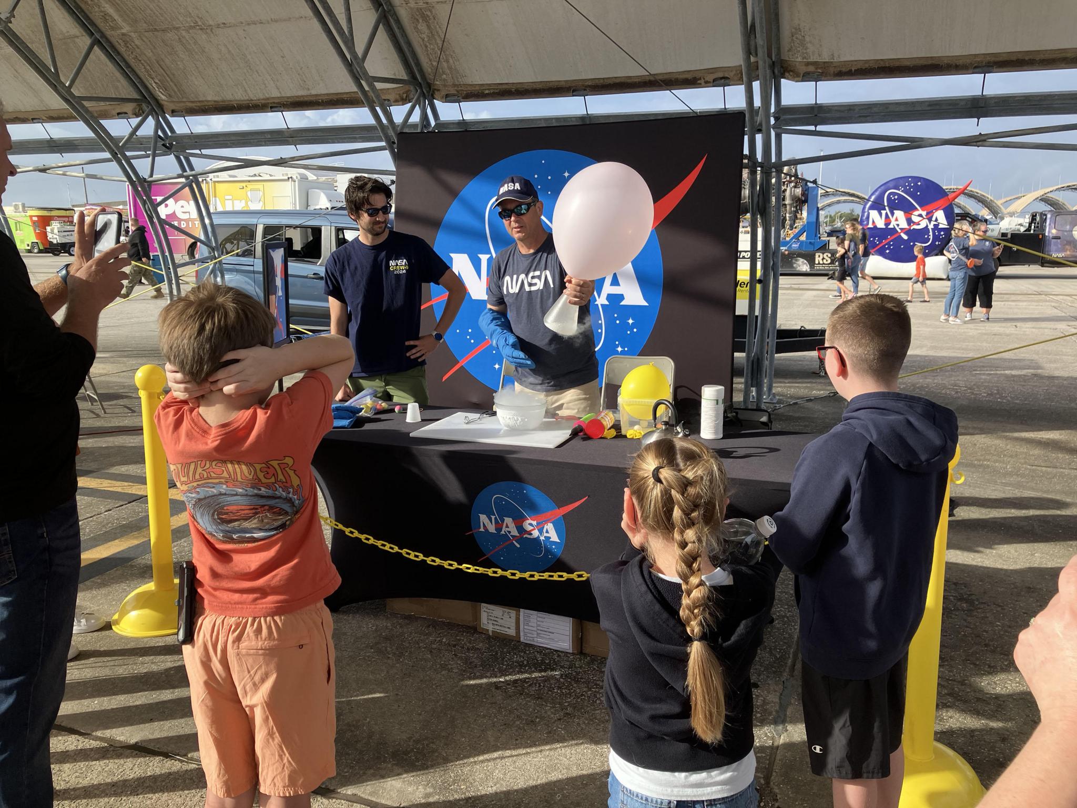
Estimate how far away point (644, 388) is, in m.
3.115
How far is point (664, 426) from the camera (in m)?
2.910
